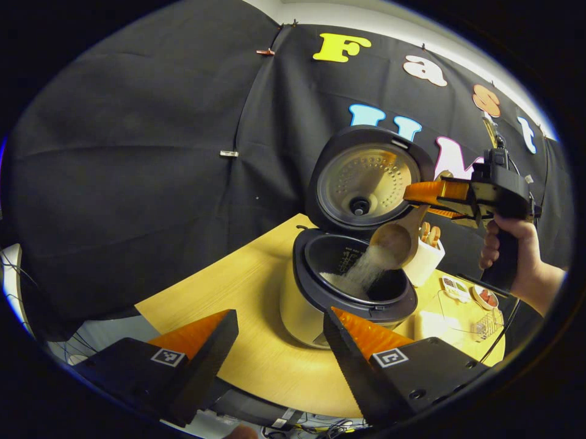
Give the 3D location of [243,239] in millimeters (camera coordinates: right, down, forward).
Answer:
(-265, 126, 1026)

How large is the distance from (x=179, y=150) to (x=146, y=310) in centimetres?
63.5

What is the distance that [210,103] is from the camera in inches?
24.53

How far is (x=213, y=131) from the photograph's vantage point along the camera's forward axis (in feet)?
2.357

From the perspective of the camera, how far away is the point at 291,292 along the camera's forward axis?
0.891 feet

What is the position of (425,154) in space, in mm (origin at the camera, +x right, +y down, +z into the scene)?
(230, -127, 263)

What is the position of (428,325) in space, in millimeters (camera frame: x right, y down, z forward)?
(335, 288, 316)

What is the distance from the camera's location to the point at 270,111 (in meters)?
0.836

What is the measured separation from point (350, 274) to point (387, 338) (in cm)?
36.0

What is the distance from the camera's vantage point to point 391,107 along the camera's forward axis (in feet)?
2.129

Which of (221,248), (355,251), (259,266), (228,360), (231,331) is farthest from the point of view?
(221,248)

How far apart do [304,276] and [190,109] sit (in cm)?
75.9

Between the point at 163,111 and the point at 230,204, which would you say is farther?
the point at 230,204

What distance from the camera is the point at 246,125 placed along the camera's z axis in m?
0.849

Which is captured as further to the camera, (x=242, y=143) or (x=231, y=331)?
(x=242, y=143)

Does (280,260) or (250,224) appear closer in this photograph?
(280,260)

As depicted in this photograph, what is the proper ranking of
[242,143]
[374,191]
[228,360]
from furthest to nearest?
1. [242,143]
2. [374,191]
3. [228,360]

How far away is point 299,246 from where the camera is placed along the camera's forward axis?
34.4 cm

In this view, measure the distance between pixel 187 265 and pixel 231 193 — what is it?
47.7 centimetres

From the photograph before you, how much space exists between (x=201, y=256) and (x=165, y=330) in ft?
2.515

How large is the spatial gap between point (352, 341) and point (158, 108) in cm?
78.7

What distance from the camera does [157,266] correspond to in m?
0.678

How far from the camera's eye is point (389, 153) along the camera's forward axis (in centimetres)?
28.7
